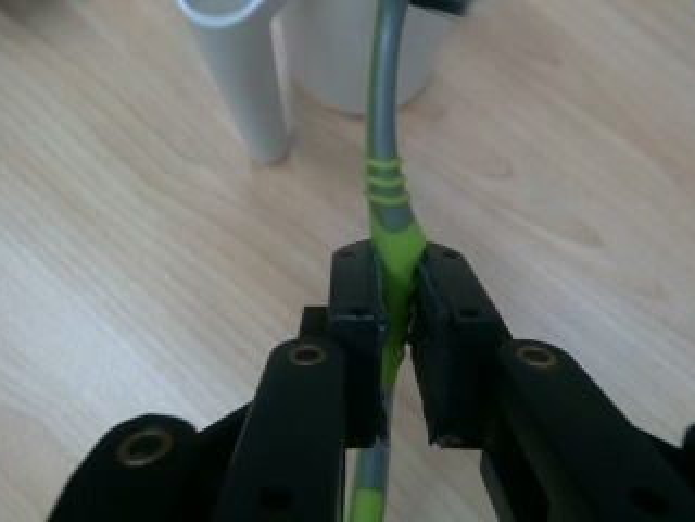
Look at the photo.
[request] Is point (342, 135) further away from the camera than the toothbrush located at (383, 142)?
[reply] yes
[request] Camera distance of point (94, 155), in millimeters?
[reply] 211 mm
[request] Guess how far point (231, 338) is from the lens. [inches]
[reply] 8 in
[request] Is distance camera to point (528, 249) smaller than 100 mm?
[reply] no
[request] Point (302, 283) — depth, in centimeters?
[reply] 20 cm
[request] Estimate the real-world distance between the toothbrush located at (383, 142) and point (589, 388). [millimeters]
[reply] 56 mm
